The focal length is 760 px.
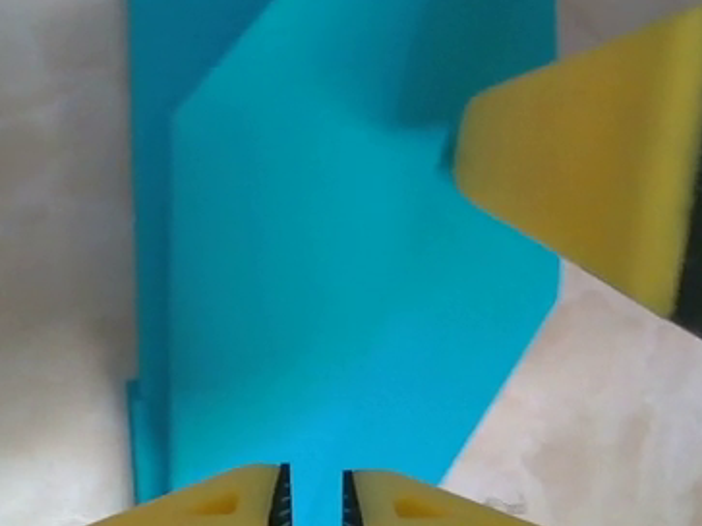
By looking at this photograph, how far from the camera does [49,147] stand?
4.49 inches

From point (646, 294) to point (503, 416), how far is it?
9.2cm

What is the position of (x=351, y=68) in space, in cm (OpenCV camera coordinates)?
(0.0, -3.6, 14.1)

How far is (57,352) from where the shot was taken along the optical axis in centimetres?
11.8

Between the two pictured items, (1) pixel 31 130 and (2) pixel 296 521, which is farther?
(2) pixel 296 521

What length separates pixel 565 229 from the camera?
0.097 metres

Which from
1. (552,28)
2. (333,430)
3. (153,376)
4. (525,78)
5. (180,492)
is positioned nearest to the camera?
(180,492)

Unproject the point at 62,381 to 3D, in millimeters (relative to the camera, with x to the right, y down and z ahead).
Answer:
(-46, 19, 119)

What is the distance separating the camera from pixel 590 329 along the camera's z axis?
18.7 centimetres

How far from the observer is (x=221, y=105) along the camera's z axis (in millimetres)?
128

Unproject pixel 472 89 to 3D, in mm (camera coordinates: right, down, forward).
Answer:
(25, -36, 158)

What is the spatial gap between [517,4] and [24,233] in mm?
111

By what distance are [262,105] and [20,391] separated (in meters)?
0.062

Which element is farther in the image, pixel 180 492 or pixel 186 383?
pixel 186 383

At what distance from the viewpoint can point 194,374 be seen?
130mm

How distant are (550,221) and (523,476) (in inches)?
3.83

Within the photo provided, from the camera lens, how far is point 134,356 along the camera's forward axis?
125 mm

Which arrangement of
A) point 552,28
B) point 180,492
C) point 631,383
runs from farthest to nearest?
point 631,383
point 552,28
point 180,492

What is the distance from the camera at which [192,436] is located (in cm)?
13.1

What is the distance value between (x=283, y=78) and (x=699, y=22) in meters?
0.071

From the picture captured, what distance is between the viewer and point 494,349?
0.551 ft

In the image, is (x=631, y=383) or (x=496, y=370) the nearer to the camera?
(x=496, y=370)
